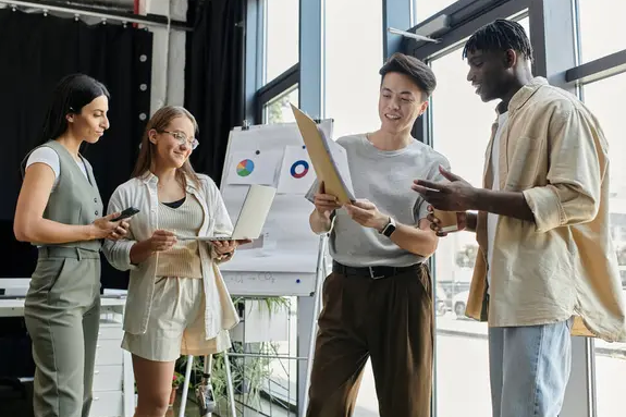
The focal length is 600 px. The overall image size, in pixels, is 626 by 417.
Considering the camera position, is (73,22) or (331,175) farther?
(73,22)

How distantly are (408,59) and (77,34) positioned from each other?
13.1 feet

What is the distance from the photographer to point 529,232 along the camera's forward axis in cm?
118

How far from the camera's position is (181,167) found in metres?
1.92

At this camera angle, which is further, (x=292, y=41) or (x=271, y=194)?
(x=292, y=41)

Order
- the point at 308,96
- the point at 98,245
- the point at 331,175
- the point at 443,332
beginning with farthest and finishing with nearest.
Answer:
the point at 308,96
the point at 443,332
the point at 98,245
the point at 331,175

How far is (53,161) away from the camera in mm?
1627

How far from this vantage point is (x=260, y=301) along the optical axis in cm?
334

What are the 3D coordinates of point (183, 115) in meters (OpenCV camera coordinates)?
(-0.41, -0.29, 1.90)

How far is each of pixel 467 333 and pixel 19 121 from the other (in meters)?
3.79

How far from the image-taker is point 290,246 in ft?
8.71

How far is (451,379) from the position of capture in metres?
2.54

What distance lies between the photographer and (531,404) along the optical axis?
1121 millimetres

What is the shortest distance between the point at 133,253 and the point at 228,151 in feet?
4.31

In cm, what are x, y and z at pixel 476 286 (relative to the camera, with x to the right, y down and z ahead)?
(38, 18, 142)

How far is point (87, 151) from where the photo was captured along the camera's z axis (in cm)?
471

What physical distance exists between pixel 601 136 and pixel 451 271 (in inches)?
54.2

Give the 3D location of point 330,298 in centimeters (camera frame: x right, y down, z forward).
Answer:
(5, 24, 163)

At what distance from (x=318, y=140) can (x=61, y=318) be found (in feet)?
2.70

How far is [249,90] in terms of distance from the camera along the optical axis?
4325 millimetres

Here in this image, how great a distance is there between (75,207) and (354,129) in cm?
174

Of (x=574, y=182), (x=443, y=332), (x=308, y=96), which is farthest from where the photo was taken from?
(x=308, y=96)

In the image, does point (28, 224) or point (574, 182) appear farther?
point (28, 224)
